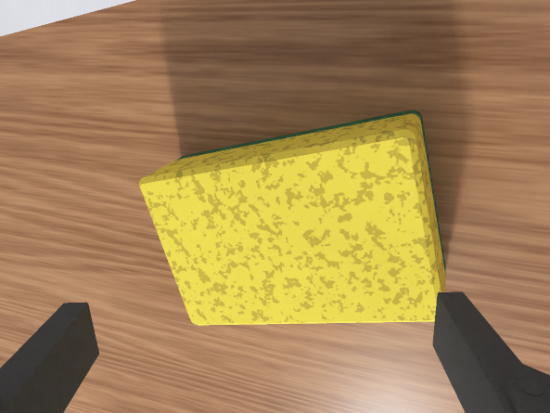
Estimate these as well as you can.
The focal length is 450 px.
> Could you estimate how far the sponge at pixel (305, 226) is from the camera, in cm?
15.9 centimeters
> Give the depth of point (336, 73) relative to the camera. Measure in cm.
16.9 centimeters
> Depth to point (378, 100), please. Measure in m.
0.167 meters
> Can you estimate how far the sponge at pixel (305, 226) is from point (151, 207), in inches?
2.5 inches
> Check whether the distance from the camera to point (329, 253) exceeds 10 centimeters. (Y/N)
Y
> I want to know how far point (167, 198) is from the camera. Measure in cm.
17.5 centimeters
